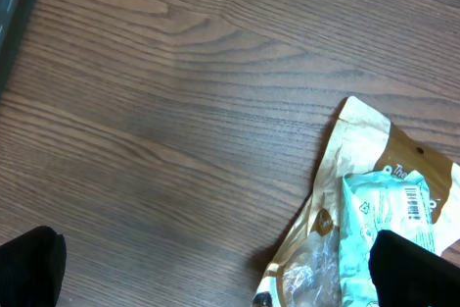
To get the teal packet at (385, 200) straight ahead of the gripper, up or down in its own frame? Down.
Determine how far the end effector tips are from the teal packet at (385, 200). 19.5 centimetres.
